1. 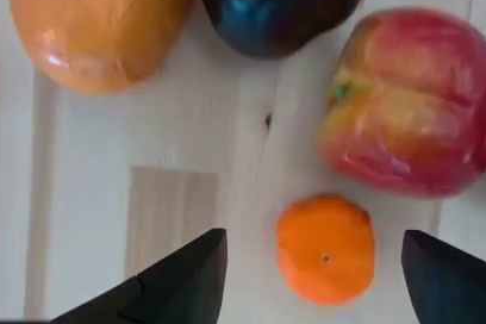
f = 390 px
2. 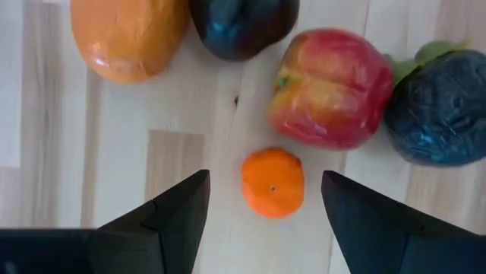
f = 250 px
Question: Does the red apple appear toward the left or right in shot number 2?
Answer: right

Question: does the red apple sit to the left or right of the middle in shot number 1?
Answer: right

